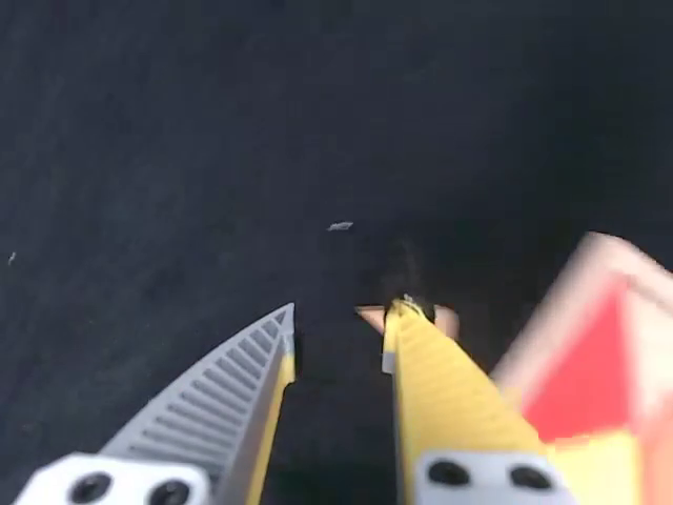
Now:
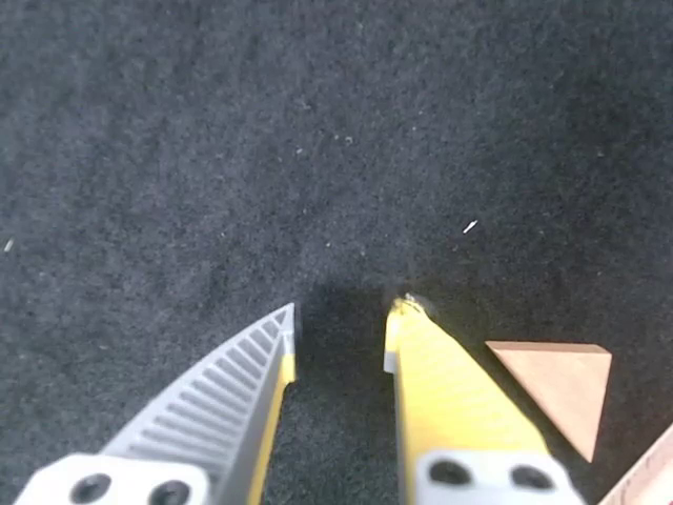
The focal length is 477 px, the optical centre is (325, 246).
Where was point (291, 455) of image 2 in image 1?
hidden
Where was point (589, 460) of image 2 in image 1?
hidden
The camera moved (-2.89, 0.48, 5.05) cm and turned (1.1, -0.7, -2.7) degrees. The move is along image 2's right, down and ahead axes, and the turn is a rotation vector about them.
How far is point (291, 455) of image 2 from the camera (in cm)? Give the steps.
Match in image 1: hidden, so can't triangulate
Depth by eye ≈ 13.9 cm
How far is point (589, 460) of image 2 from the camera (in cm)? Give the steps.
Match in image 1: hidden, so can't triangulate
Depth by eye ≈ 14.4 cm
